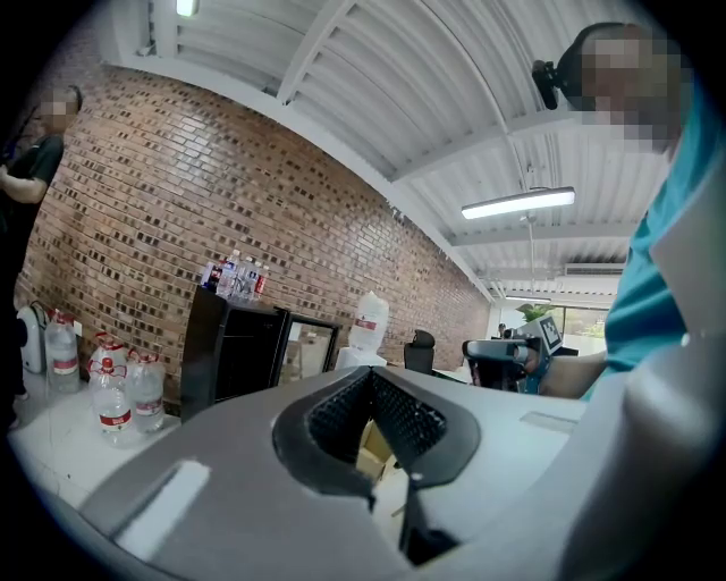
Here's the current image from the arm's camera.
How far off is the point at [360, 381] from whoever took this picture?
About 9.5 centimeters
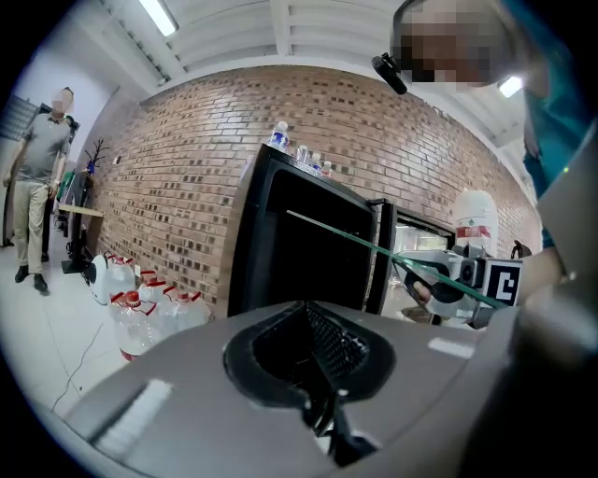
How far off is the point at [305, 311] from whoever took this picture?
About 9.7 centimeters
